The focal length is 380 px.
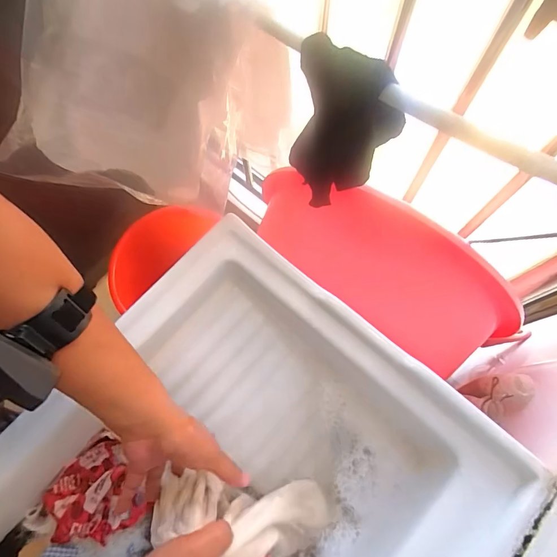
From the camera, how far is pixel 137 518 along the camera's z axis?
1.664 feet

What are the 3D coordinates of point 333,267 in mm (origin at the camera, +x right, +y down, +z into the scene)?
(90, -18, 631)

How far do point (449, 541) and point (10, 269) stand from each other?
0.501 m

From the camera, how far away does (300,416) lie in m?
0.546

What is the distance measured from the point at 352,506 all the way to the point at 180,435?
27.9 centimetres

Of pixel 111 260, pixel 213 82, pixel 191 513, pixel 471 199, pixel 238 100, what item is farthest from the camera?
pixel 111 260

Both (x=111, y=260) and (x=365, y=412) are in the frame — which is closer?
(x=365, y=412)

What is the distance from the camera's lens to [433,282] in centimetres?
57.9

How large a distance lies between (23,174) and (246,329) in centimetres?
40.0

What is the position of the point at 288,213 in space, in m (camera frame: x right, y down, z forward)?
(0.018, -0.110, 0.653)

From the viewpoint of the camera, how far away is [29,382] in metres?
0.283

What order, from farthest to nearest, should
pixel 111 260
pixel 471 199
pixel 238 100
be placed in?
1. pixel 111 260
2. pixel 471 199
3. pixel 238 100

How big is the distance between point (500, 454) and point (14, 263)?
0.518 meters

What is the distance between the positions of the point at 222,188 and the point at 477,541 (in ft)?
1.991

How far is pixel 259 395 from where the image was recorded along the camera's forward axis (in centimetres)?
55.4

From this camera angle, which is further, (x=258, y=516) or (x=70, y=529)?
(x=70, y=529)

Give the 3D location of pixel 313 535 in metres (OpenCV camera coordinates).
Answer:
(0.046, 0.342, 0.509)

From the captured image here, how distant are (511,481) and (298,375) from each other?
0.277 m

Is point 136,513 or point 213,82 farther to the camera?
point 136,513

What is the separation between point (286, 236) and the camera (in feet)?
2.217

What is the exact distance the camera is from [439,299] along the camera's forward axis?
59.4cm

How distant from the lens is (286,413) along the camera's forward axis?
1.801 feet

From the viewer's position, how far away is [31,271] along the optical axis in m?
0.298
